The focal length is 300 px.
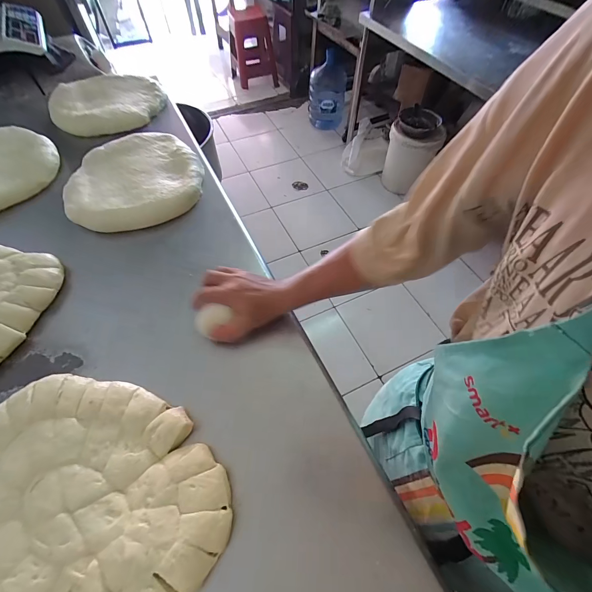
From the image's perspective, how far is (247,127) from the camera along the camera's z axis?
243.2cm

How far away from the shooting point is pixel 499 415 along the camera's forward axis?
0.228 meters

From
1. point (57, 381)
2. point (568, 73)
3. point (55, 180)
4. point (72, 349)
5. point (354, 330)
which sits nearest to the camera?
point (568, 73)

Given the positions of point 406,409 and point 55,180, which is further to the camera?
point 55,180

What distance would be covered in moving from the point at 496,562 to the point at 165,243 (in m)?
0.631

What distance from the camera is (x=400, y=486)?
1.614ft

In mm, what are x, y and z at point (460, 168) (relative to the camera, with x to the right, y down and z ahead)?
(140, -109, 260)

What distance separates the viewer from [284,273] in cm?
169.6

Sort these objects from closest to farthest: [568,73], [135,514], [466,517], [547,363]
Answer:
[568,73], [547,363], [466,517], [135,514]

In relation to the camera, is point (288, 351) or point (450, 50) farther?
point (450, 50)

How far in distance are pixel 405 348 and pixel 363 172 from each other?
1405 millimetres

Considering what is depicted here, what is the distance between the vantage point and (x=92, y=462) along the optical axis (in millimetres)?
367

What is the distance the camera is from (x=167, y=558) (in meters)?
0.312

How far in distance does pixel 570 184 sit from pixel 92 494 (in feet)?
1.689

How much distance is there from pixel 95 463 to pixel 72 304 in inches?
10.95

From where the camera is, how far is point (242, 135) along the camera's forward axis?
7.854 ft

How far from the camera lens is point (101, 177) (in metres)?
0.632

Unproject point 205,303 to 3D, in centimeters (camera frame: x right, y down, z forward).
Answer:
(-13.8, 1.1, 46.3)

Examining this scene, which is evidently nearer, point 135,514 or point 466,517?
point 466,517

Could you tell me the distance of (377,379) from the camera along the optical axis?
1.401 m

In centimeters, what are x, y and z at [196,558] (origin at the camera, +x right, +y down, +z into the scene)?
(-10.5, 27.5, 31.9)

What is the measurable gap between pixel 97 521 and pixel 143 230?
1.571 ft

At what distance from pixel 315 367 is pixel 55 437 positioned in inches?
13.42
